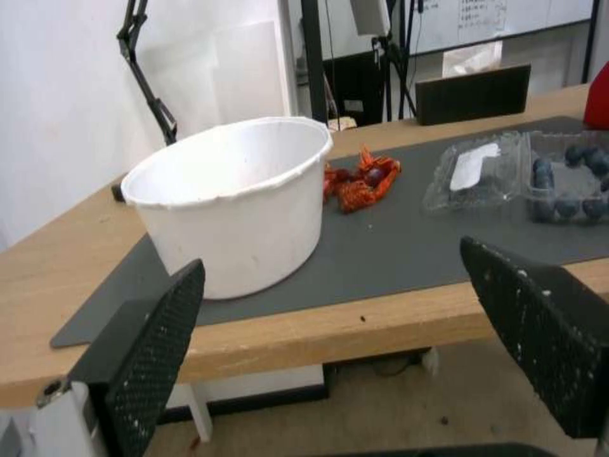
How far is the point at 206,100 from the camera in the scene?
2.700ft

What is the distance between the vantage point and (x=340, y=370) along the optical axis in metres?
1.25

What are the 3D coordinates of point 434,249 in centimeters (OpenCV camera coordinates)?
(13.3, 1.3, 31.5)

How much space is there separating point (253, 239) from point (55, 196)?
914mm

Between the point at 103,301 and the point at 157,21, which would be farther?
the point at 157,21

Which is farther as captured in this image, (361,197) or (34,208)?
(34,208)

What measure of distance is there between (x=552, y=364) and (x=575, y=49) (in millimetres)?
3546

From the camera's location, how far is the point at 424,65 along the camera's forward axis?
8.359ft

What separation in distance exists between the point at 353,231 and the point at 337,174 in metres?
0.11

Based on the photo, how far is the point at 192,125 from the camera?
0.84 meters

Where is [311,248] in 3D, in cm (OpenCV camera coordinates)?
(0.8, 1.3, 33.6)

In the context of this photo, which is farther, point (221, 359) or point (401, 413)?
point (401, 413)

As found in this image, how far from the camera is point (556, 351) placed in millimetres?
76

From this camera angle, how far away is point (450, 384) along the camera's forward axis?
113.3 centimetres

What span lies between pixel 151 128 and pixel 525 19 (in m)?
2.79

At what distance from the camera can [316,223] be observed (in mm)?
335

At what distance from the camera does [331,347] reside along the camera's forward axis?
0.818 feet

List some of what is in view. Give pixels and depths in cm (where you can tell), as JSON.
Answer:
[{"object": "lid", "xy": [475, 172], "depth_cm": 37.8}, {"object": "big white bowl", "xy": [237, 197], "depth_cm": 25.2}, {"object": "container", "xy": [568, 183]}]
